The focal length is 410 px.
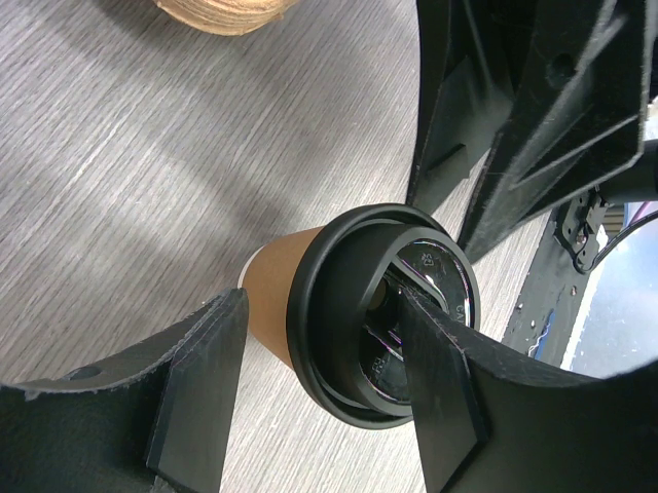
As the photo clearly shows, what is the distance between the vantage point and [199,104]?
0.676ft

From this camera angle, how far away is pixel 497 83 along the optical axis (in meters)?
0.178

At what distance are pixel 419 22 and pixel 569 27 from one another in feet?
0.213

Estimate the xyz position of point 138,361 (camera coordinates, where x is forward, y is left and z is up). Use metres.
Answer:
(0.080, 0.038, -0.022)

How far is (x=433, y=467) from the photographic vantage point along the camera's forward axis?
102 millimetres

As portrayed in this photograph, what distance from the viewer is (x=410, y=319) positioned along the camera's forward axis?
5.04 inches

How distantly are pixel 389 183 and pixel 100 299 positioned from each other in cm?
18.8

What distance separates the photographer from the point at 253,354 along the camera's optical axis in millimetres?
226

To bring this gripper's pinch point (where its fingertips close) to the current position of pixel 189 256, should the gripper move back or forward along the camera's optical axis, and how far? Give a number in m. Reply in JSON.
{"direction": "forward", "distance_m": 0.056}

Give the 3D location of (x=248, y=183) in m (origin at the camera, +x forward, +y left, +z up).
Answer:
(0.222, 0.045, 0.036)

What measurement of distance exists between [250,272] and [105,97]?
105mm

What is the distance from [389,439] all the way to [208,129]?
0.237 meters

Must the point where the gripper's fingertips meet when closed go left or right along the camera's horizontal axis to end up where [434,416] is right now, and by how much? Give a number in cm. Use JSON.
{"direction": "right", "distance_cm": 3.0}

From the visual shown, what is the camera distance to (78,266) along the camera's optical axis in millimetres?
178

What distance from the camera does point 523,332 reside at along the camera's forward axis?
1.255 ft

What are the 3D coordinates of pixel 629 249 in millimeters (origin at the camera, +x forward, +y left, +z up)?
(518, -389, -1)

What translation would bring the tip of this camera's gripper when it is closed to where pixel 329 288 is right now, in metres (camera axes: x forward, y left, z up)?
(-0.012, -0.003, 0.005)

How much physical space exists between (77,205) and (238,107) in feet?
0.308

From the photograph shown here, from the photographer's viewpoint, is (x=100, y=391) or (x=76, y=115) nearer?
(x=100, y=391)

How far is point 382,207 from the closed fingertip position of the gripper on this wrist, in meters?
0.042

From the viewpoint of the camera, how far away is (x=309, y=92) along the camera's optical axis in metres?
0.243

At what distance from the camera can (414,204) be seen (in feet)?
0.623

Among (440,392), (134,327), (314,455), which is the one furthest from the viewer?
(314,455)

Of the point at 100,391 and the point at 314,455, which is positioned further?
the point at 314,455

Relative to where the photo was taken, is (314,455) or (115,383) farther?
(314,455)

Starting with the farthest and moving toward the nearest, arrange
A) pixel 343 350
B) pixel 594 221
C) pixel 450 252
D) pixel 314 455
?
1. pixel 594 221
2. pixel 314 455
3. pixel 450 252
4. pixel 343 350

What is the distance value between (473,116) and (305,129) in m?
0.100
